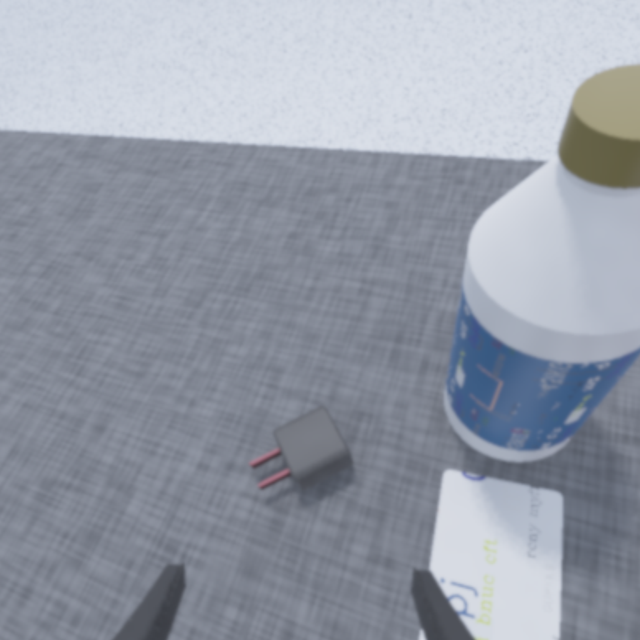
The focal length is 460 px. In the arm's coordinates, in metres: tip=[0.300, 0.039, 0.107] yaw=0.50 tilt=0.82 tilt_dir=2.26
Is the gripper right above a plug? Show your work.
Plug: pixel (309, 449)
Spot straight below the gripper: (335, 599)
Offset right in the picture ≈ -0.010 m
Offset up in the picture ≈ 0.065 m
Picture right, in the arm's axes = (cos(yaw), sin(yaw)) = (cos(0.50), sin(0.50)) = (0.878, 0.479)
Picture up, in the arm's axes = (-sin(yaw), cos(yaw)) = (-0.479, 0.878)
Move = offset right × picture right + offset up × picture up = -0.010 × (0.878, 0.479) + 0.065 × (-0.479, 0.878) = (-0.040, 0.052) m
Target = tip + move = (0.300, 0.039) + (-0.040, 0.052) = (0.260, 0.091) m
Distance to move = √((-0.040)² + 0.052²) = 0.066 m
Lined up (within 0.02 m)? 0.066 ≥ 0.02, so no
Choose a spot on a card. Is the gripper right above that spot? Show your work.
Card: pixel (503, 574)
Spot straight below the gripper: (335, 599)
Offset right in the picture ≈ 0.075 m
Offset up in the picture ≈ 0.010 m
Picture right, in the arm's axes = (cos(yaw), sin(yaw)) = (cos(0.50), sin(0.50)) = (0.878, 0.479)
Picture up, in the arm's axes = (-sin(yaw), cos(yaw)) = (-0.479, 0.878)
Move = offset right × picture right + offset up × picture up = 0.075 × (0.878, 0.479) + 0.010 × (-0.479, 0.878) = (0.061, 0.045) m
Target = tip + move = (0.300, 0.039) + (0.061, 0.045) = (0.361, 0.084) m
Distance to move = √(0.061² + 0.045²) = 0.076 m
Lined up (within 0.02 m)? 0.076 ≥ 0.02, so no
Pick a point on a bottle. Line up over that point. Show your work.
Bottle: pixel (578, 264)
Spot straight below the gripper: (335, 599)
Offset right in the picture ≈ 0.084 m
Offset up in the picture ≈ 0.075 m
Picture right, in the arm's axes = (cos(yaw), sin(yaw)) = (cos(0.50), sin(0.50)) = (0.878, 0.479)
Picture up, in the arm's axes = (-sin(yaw), cos(yaw)) = (-0.479, 0.878)
Move = offset right × picture right + offset up × picture up = 0.084 × (0.878, 0.479) + 0.075 × (-0.479, 0.878) = (0.038, 0.106) m
Target = tip + move = (0.300, 0.039) + (0.038, 0.106) = (0.338, 0.145) m
Distance to move = √(0.038² + 0.106²) = 0.113 m
Already lined up (within 0.02 m)? 0.113 ≥ 0.02, so no
